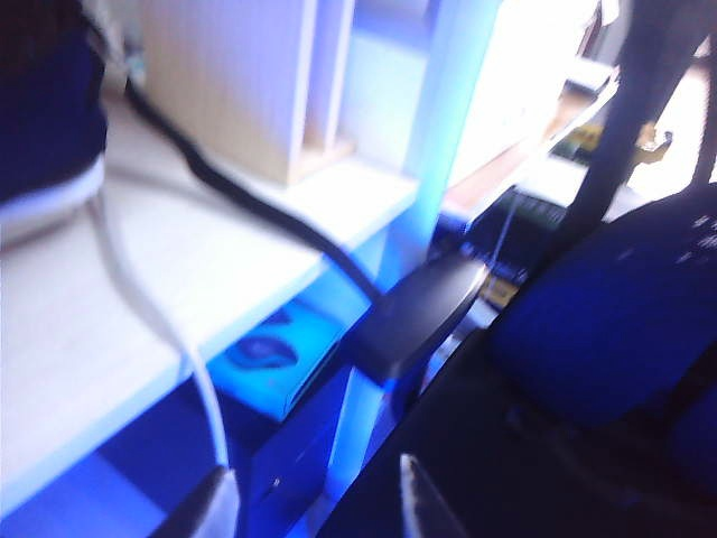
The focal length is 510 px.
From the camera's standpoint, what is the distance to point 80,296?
350 millimetres

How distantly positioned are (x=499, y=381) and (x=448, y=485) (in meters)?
0.19

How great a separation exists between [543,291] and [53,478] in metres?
0.53

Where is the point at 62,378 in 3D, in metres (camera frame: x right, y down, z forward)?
(-0.180, 0.063, 0.300)

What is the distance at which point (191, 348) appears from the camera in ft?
1.09

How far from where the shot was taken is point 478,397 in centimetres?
69.7

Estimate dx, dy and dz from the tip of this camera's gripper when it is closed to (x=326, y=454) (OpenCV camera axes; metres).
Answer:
(-0.065, 0.291, 0.815)

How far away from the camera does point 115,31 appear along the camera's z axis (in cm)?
60.6

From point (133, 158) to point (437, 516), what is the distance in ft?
1.65

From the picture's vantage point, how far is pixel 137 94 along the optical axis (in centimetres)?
43.5

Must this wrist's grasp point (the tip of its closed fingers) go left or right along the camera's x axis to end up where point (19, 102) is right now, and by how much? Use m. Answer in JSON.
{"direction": "left", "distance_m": 0.178}

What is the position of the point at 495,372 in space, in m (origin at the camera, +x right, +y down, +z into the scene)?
(0.184, 0.148, 0.736)

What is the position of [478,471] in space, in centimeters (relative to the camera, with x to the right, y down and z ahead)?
(13.2, 24.0, 61.0)

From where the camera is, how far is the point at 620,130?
0.63m

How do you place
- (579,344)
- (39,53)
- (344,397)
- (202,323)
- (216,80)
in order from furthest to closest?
(344,397) → (579,344) → (216,80) → (202,323) → (39,53)

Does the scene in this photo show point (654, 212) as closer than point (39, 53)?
No

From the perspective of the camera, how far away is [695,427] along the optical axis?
2.032ft

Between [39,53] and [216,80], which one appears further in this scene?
[216,80]

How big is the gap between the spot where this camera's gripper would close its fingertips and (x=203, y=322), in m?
0.28

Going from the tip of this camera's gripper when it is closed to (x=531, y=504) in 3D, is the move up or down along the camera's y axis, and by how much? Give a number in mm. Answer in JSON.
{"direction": "down", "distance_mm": 233}

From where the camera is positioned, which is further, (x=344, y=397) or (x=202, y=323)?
(x=344, y=397)

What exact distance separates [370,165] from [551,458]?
16.95 inches

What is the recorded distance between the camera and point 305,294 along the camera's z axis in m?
0.76

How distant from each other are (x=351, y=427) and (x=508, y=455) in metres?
0.31

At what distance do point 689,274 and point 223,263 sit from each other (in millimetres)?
495

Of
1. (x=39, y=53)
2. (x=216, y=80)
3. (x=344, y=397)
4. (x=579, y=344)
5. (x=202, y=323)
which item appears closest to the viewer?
(x=39, y=53)

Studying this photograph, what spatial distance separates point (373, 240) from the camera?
0.64 metres
